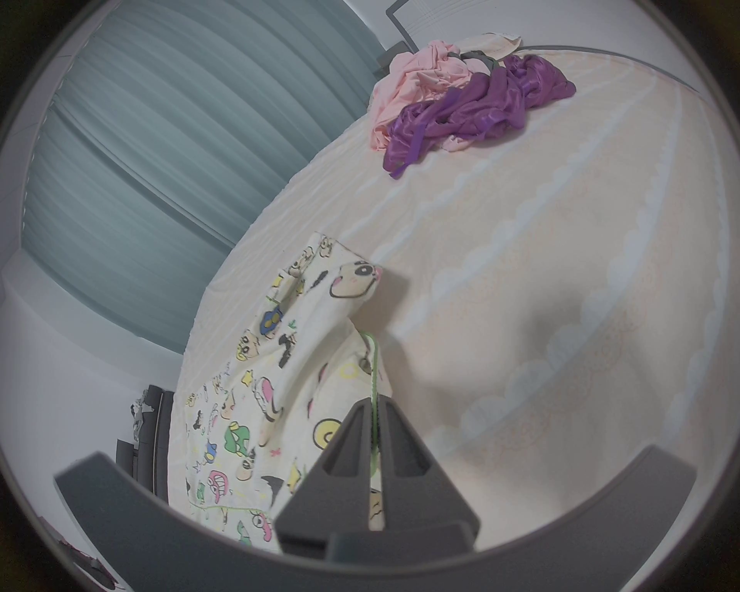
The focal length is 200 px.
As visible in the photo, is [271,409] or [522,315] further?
[271,409]

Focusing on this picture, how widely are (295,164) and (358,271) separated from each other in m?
1.355

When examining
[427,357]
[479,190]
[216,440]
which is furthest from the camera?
[216,440]

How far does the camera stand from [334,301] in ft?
0.441

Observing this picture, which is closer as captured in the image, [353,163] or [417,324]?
[417,324]

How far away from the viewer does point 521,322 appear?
93 mm

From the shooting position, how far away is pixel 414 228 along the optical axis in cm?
17.7

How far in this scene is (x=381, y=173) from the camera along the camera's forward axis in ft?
0.909

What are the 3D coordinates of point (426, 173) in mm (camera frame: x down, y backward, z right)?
(-147, -210, 68)

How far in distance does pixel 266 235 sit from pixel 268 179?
860 millimetres

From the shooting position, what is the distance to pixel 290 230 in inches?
16.29

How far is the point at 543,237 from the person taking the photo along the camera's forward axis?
102 mm

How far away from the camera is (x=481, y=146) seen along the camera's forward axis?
17.5 centimetres

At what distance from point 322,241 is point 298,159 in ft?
3.984

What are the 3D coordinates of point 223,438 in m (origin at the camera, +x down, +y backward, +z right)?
(0.200, -0.204, -0.206)

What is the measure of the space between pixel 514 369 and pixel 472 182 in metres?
0.166

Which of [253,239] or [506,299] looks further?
[253,239]

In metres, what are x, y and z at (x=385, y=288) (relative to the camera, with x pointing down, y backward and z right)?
(-0.007, -0.165, 0.014)

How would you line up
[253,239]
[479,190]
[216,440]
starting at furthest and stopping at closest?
[253,239] → [216,440] → [479,190]

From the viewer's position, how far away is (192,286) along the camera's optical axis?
1317mm

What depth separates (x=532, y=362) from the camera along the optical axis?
82mm

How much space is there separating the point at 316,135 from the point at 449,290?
140.2cm

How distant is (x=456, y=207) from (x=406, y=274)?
0.076 m
